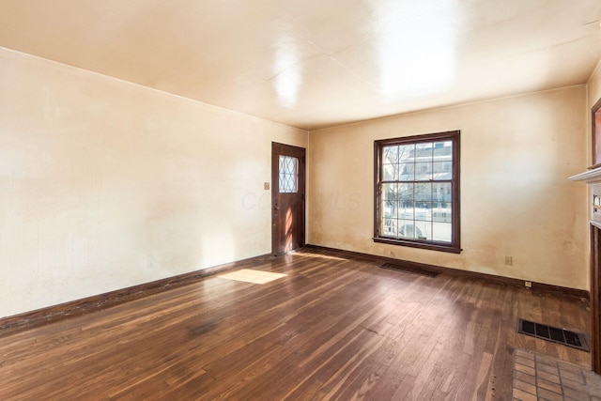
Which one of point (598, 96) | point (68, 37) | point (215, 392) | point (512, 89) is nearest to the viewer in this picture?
point (215, 392)

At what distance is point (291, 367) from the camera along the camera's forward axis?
204 centimetres

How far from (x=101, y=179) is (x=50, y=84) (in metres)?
1.07

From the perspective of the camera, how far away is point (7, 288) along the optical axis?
268 centimetres

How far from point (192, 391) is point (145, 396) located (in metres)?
0.28

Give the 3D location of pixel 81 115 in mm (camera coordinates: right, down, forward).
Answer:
(-2444, -952, 3098)

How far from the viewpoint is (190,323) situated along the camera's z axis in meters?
2.73

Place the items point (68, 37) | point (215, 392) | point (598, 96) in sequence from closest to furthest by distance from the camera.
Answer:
point (215, 392)
point (68, 37)
point (598, 96)

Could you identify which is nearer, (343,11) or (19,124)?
(343,11)

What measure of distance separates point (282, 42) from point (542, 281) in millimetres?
4417

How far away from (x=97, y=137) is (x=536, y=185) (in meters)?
5.60

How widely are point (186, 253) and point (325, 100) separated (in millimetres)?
3055

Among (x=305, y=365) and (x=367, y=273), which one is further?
(x=367, y=273)

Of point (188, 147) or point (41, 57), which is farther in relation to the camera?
point (188, 147)

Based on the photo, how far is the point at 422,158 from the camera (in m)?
4.83

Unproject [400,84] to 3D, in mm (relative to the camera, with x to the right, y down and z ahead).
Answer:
(1265, -1461, 3516)

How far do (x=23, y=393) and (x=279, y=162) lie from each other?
457 centimetres

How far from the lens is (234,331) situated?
2.57m

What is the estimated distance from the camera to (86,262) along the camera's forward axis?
3145 mm

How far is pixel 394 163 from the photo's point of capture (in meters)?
5.17

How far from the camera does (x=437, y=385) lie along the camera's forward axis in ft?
6.13

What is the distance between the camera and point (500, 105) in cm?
399

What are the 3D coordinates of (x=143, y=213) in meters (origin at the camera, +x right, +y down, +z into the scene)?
(-2.04, 0.17, 3.61)
